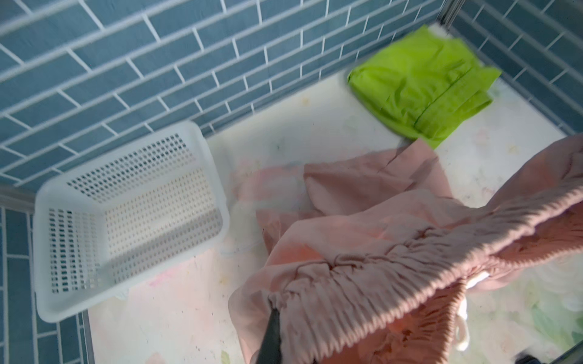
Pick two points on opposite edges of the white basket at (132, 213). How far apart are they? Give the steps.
True size: about 26.1 cm
Opposite edges: (91, 160), (146, 278)
Size in pixels = sqrt((146 - 91)^2 + (278 - 160)^2) = 130 px
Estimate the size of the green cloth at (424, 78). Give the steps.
True size: about 25.3 cm
Opposite edges: (395, 42), (460, 123)
Size in pixels = sqrt((460 - 395)^2 + (123 - 42)^2) = 104 px
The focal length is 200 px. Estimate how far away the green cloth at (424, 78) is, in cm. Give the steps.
Depth = focal length * true size / size in pixels = 200 * 25.3 / 104 = 48.7 cm
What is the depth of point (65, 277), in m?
0.413
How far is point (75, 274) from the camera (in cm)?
43.0
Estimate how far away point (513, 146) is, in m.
0.485
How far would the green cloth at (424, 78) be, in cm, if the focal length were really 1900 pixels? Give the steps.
Depth = focal length * true size / size in pixels = 1900 * 25.3 / 104 = 462.2 cm
